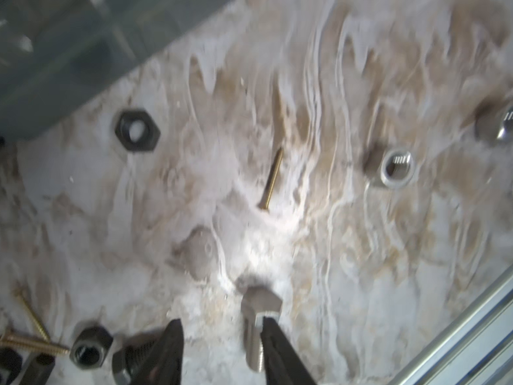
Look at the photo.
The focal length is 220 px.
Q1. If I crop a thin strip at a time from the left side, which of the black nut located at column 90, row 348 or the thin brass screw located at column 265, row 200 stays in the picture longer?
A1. the thin brass screw

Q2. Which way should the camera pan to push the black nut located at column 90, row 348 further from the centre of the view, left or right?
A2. right

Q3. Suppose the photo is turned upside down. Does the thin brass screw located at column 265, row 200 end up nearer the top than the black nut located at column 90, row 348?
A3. no

